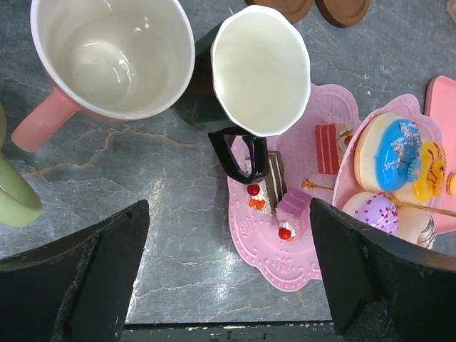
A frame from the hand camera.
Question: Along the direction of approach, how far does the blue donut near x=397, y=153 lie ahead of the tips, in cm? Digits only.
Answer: 7.2

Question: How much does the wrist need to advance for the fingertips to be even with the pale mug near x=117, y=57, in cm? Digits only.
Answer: 14.2

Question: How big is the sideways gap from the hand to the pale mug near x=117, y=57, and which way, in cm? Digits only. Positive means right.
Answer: -9.3

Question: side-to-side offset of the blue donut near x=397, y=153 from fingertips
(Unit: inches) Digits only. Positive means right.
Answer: 5.3

